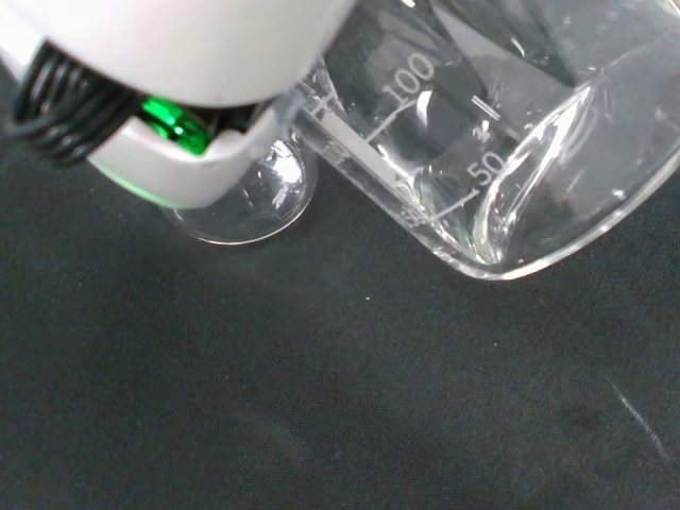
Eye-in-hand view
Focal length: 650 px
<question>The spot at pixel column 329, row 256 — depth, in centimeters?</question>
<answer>23.0 cm</answer>
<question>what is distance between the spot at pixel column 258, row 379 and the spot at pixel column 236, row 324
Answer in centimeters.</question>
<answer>2.1 cm</answer>
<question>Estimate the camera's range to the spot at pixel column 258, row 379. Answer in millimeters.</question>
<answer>210 mm</answer>
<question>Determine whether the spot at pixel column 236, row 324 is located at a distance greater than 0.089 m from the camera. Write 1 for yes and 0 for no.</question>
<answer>1</answer>
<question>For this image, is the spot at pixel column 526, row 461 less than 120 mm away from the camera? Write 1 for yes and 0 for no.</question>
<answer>0</answer>
